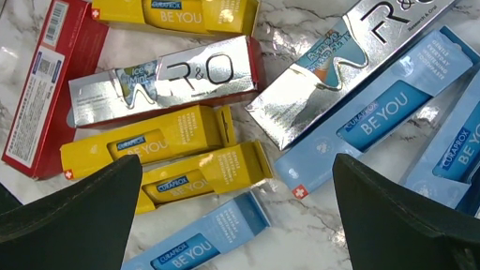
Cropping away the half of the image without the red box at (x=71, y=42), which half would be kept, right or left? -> Left.
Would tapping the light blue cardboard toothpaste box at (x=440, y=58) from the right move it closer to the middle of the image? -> Yes.
